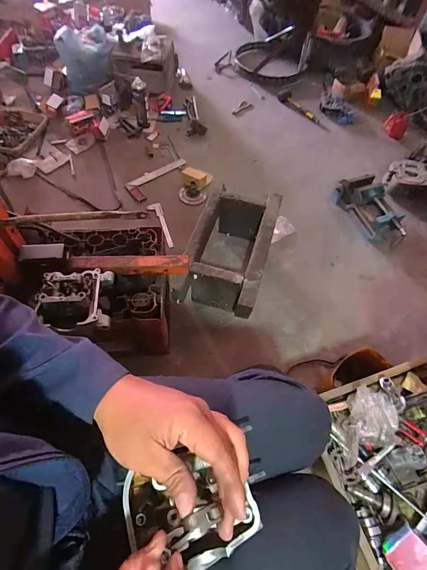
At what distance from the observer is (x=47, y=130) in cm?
155.4

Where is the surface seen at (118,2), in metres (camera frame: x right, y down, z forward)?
(-0.633, -1.877, 2.106)

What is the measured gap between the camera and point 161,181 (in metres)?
1.454

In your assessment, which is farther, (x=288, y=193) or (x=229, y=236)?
(x=288, y=193)

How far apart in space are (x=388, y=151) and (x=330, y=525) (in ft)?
5.197

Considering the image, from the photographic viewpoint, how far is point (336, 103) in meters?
1.846

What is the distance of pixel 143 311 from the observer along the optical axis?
2.580 ft

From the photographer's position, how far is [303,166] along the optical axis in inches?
61.90

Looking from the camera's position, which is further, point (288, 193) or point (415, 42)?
point (415, 42)

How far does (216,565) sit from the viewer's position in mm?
333

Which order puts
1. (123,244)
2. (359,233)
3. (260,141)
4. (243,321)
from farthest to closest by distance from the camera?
(260,141) > (359,233) > (243,321) > (123,244)

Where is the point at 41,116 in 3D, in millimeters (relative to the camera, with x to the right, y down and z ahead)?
(-863, -849, 1595)

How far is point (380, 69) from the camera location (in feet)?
6.377

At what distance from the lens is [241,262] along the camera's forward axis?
1231 mm

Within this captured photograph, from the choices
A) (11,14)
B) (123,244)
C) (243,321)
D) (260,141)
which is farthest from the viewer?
(11,14)

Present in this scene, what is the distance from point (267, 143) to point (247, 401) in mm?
1393

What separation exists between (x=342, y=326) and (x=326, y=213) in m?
0.488

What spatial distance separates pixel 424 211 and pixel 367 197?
30.3 cm

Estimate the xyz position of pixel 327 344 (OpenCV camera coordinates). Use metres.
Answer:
(0.377, 0.198, 1.054)

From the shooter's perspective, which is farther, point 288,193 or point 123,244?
point 288,193

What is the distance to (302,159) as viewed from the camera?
155.7 cm

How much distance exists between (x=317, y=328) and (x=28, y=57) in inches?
81.73

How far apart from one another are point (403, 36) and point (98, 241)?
2.391 m
